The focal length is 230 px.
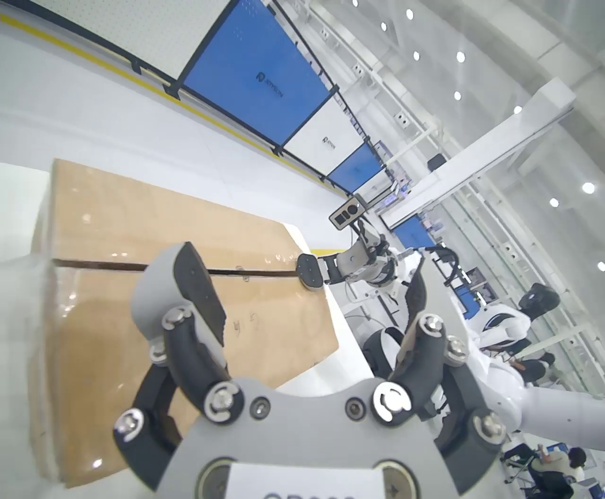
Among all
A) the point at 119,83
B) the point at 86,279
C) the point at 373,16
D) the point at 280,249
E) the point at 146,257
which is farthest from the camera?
the point at 373,16

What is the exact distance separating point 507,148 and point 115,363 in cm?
653.3

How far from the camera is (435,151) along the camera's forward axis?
583.2cm

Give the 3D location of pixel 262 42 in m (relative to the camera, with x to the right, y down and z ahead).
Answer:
(-0.410, -1.864, 1.929)

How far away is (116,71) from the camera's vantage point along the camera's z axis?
1502mm

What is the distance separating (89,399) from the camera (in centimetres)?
11.9

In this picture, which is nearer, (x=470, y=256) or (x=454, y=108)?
(x=454, y=108)

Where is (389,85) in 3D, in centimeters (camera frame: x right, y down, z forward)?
(221.5, -446.5, 594.8)

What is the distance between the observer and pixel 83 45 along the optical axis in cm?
135.2

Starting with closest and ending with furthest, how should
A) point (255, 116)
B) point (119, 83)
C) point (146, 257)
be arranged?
1. point (146, 257)
2. point (119, 83)
3. point (255, 116)

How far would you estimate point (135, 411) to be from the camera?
63 millimetres

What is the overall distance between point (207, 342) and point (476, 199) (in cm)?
802.6

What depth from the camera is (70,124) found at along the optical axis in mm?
1048

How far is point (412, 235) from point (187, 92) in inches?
231.55

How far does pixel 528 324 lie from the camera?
1411 mm

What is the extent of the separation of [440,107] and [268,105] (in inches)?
214.45

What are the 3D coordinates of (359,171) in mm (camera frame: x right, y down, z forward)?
(1048, -1581, 4522)

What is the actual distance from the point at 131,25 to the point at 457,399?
8.085 feet

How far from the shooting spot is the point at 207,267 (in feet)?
0.763

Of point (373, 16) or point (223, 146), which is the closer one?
point (223, 146)

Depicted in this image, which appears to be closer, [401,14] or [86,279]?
[86,279]

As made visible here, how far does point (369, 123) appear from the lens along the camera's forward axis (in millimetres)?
6104

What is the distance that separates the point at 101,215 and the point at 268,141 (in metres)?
3.166
